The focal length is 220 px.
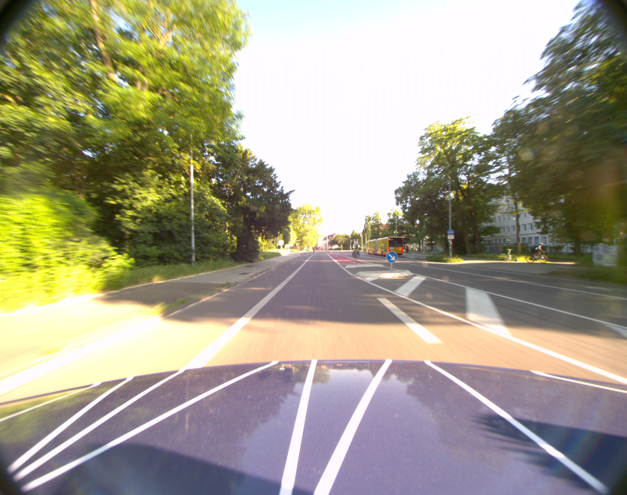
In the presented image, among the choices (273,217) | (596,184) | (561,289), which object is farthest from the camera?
(273,217)

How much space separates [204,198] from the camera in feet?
49.0

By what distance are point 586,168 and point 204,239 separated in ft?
60.0

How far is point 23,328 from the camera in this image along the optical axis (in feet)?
15.1

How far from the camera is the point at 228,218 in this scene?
56.3 ft

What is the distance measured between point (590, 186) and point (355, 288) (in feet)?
32.1

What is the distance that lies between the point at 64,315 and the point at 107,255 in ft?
21.2

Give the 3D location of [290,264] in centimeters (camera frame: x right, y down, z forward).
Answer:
(-256, 148, 2305)

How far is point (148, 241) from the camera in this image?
435 inches

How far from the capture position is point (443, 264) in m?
21.7

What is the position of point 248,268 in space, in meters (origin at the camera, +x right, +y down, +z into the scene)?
(-5.37, 1.48, 17.94)

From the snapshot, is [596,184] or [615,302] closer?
[615,302]

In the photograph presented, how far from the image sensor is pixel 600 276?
954cm

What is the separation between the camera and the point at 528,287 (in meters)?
8.48

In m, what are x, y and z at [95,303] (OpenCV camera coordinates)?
(-6.61, 1.62, 6.65)

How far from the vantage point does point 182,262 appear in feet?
43.9

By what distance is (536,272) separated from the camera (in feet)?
43.9

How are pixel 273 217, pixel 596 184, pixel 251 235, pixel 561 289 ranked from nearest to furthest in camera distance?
pixel 561 289, pixel 596 184, pixel 273 217, pixel 251 235

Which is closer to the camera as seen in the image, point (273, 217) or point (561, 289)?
point (561, 289)

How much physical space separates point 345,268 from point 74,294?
1378 centimetres

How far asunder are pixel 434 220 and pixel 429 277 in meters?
22.8

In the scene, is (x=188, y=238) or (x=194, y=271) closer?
(x=194, y=271)

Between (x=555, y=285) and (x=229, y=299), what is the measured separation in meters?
13.1
